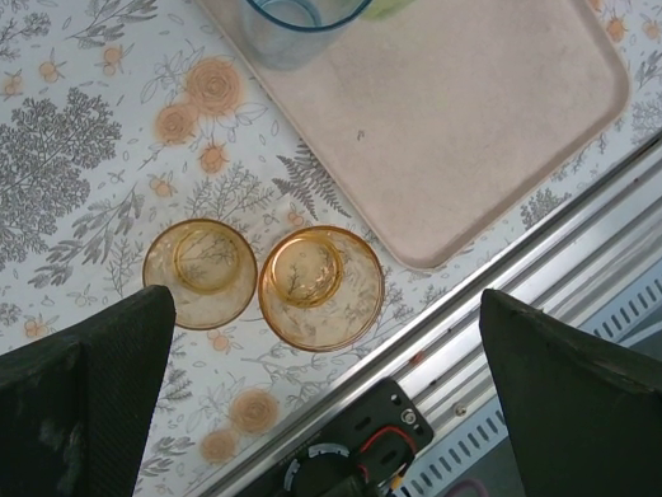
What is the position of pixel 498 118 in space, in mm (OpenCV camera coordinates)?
(144, -112, 428)

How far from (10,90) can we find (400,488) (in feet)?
1.500

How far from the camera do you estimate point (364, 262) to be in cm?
35.2

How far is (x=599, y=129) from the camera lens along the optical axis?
443 mm

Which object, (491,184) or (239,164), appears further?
(491,184)

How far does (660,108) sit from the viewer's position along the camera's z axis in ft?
1.512

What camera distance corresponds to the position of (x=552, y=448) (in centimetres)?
10.2

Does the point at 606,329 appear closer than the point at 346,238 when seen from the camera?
No

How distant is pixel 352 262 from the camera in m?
0.417

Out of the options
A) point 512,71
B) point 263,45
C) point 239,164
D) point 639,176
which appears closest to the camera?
point 263,45

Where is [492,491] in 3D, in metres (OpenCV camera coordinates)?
(0.151, 0.227, 0.471)

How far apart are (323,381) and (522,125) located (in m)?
0.281

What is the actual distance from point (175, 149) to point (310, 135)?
10.7 centimetres

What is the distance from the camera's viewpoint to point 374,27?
399mm

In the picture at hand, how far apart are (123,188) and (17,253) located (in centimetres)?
9.3

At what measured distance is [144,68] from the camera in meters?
0.373

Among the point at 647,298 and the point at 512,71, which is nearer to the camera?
the point at 512,71

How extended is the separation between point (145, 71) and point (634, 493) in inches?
15.42

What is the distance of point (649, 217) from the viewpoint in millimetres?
472

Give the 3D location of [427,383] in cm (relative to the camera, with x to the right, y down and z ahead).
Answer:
(8.6, 12.0, 44.7)

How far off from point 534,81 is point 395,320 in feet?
0.787

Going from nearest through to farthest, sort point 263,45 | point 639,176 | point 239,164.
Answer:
point 263,45, point 239,164, point 639,176

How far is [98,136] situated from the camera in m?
0.372
